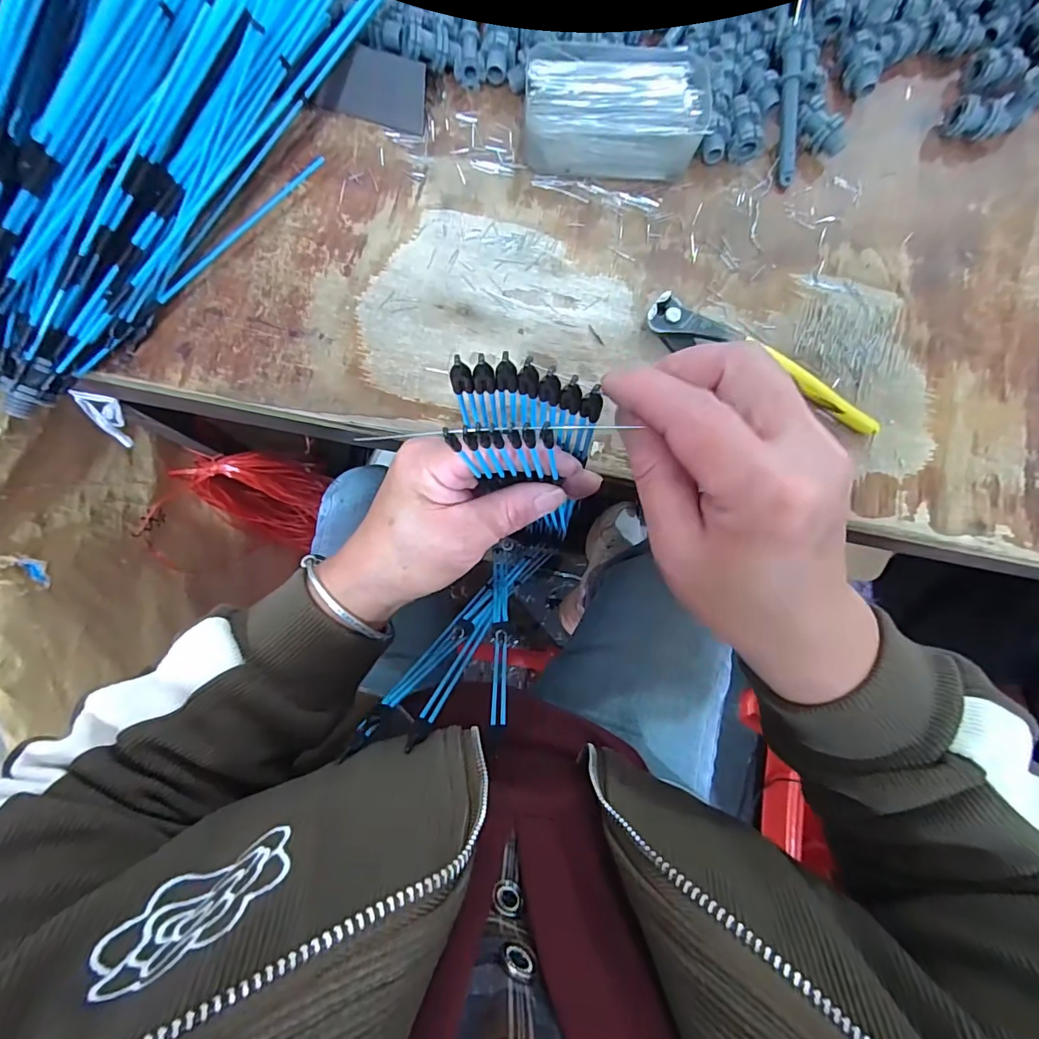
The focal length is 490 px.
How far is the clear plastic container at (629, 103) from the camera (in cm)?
33.8
